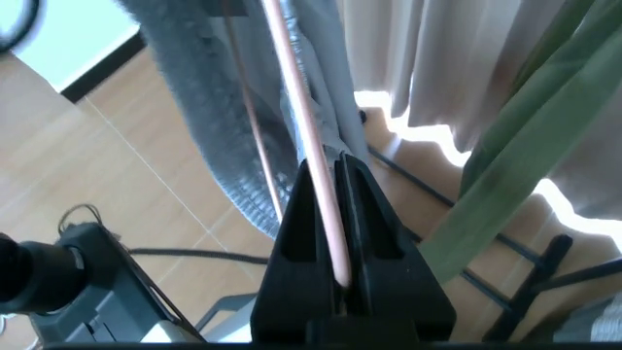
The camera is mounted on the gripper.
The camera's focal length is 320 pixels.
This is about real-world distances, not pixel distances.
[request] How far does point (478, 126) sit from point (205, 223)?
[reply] about 94.0 centimetres
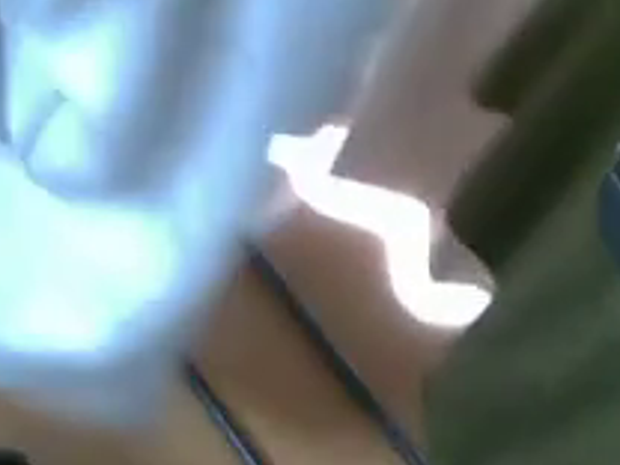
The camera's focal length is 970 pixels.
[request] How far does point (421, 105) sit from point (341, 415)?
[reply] about 35.6 centimetres
